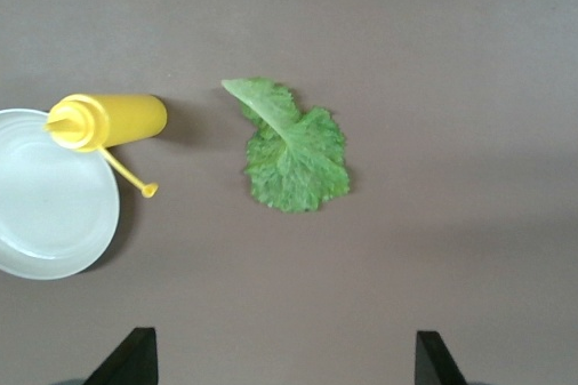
Question: In the end effector's frame, what displacement reaches the yellow squeeze bottle at pixel (83,121)? Use cm.
Answer: Left: 17.3 cm, up: 8.4 cm, forward: 19.6 cm

Question: Find the distance between the green lettuce leaf at pixel (295,154) and the camera. Use cm.
Answer: 47.9 cm

Question: Given the wrist camera frame, should the end effector be moved up or down to point directly at the green lettuce leaf at pixel (295,154)?
Answer: Up

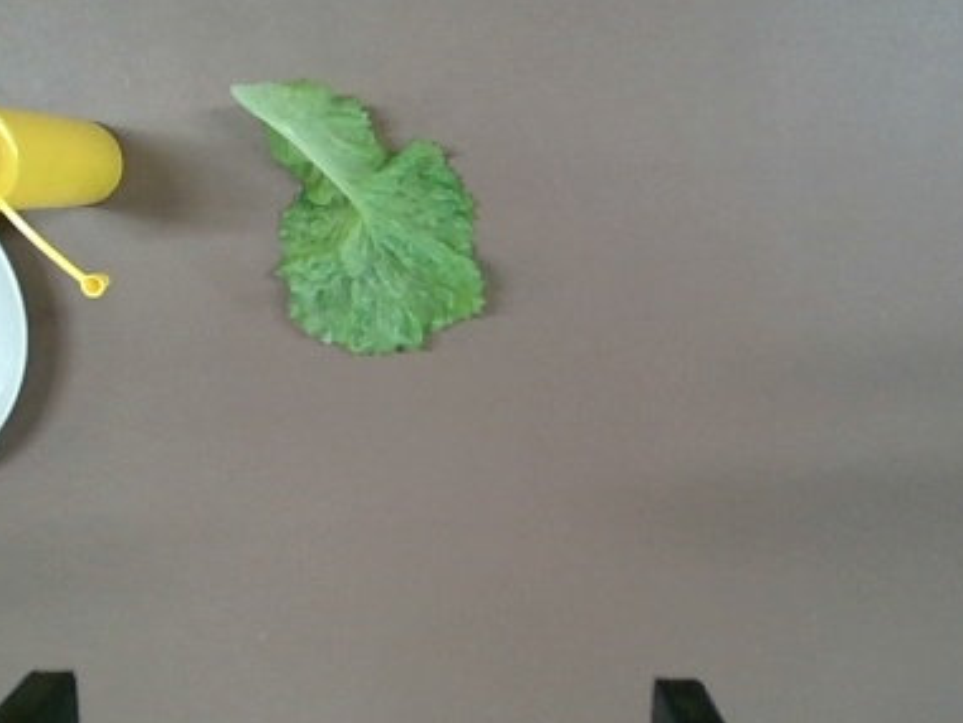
Question: Find the distance between the green lettuce leaf at pixel (377,266) and the camera. Use cm.
Answer: 54.3 cm

Question: Given the wrist camera frame, should the end effector be moved up or down to point directly at the green lettuce leaf at pixel (377,266)?
Answer: Up

